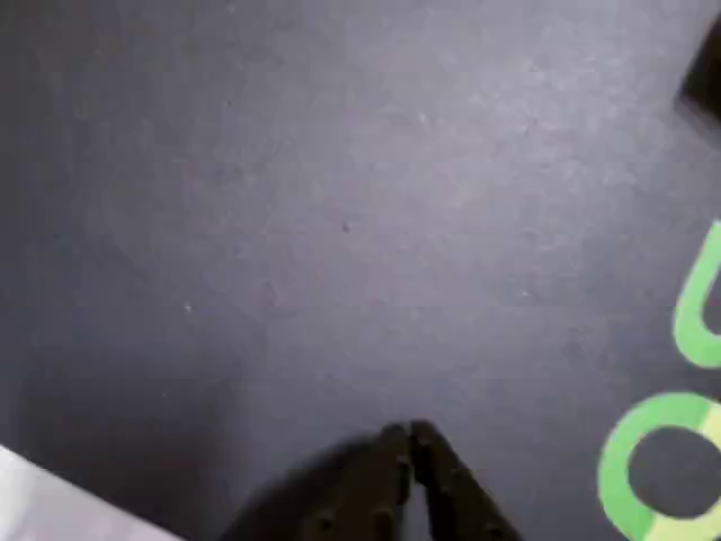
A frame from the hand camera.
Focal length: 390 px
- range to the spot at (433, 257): 0.092 m
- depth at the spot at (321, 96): 0.089 m
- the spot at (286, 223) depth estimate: 0.090 m
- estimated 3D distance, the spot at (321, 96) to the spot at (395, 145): 0.020 m
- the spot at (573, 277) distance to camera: 0.095 m
